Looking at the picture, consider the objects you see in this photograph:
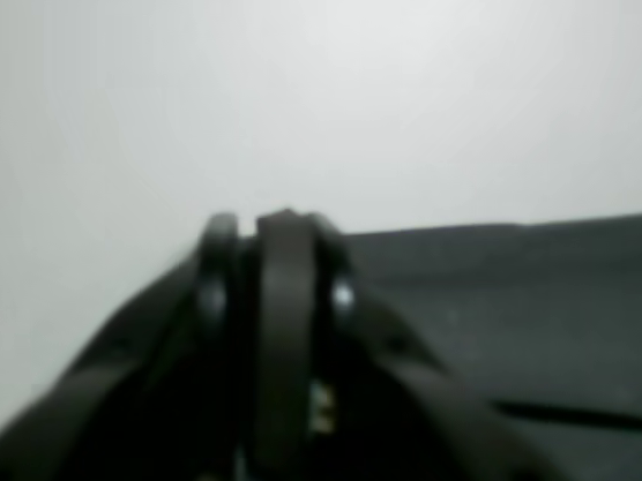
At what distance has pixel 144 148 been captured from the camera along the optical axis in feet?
0.411

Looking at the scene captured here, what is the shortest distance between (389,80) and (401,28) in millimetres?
10

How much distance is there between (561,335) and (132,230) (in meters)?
0.091

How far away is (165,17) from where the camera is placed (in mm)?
124

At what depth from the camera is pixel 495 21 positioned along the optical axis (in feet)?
0.425

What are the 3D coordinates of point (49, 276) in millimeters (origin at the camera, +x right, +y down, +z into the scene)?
(-56, 7, 124)

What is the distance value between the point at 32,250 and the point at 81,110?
3.0 cm

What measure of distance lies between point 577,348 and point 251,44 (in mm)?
91

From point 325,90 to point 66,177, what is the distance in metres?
0.055

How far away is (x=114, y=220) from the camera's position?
0.411ft

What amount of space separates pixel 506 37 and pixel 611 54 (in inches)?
0.82

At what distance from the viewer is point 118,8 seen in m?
0.123

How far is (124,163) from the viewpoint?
12.5cm

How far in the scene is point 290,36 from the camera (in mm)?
126

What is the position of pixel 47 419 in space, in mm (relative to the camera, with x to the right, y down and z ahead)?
(-32, 21, 70)

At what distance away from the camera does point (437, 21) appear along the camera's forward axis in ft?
0.422

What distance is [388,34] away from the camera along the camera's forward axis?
12.8 cm

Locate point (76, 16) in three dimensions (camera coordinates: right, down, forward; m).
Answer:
(-0.048, -0.044, 0.122)
